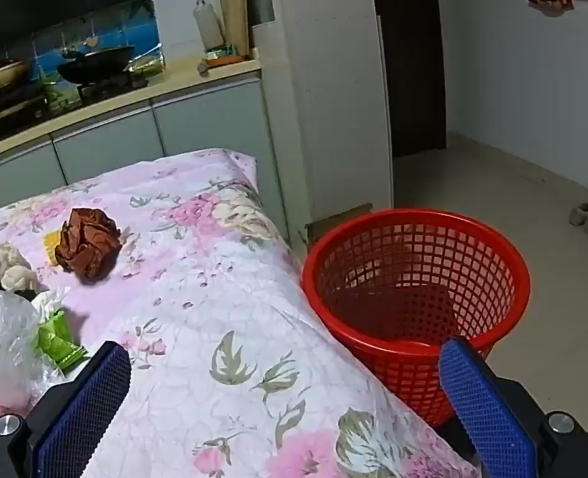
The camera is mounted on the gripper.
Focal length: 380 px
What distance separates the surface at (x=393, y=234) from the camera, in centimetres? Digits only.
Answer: 41.7
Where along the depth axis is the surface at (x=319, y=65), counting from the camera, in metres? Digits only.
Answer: 1.022
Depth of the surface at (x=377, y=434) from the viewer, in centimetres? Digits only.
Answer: 18.8
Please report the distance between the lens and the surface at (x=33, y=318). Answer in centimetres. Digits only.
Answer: 23.2
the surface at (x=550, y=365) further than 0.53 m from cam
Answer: yes
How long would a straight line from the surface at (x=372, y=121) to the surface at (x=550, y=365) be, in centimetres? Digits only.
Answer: 92.8
